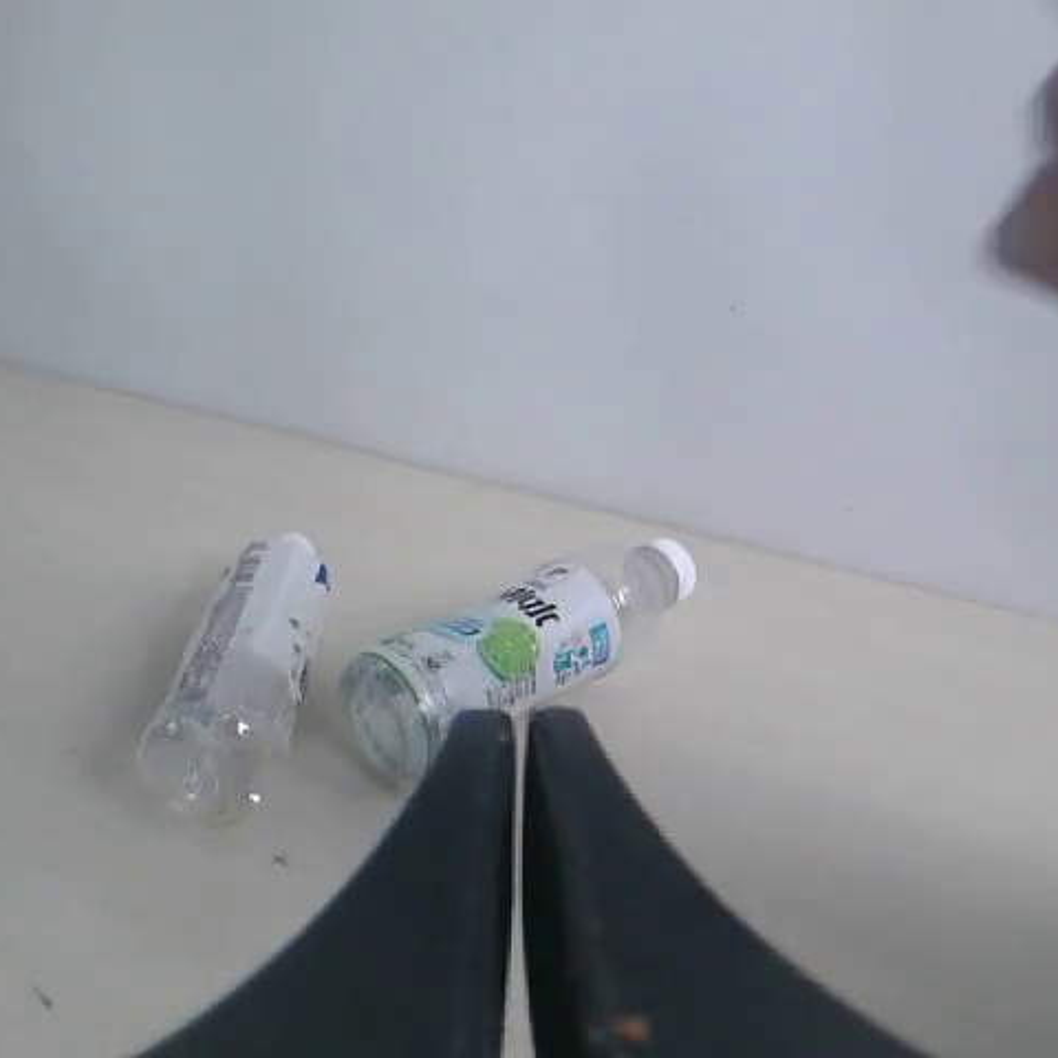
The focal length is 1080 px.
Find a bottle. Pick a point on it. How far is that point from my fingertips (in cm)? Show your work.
Where the fingertips would meet: at (510, 775), depth: about 12.0 cm
Bottle: at (558, 629), depth: about 56.3 cm
Forward = object depth - fingertip depth = 56.3 - 12.0 = 44.3 cm
Right of the fingertips: about 2.3 cm
Down from the fingertips: about 4.2 cm
Straight-line distance = sqrt(forward^2 + right^2 + down^2) = sqrt(44.3^2 + 2.3^2 + 4.2^2) = 44.6 cm
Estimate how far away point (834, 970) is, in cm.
45.0
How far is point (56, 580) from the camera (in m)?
0.704
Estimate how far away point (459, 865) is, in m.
0.084
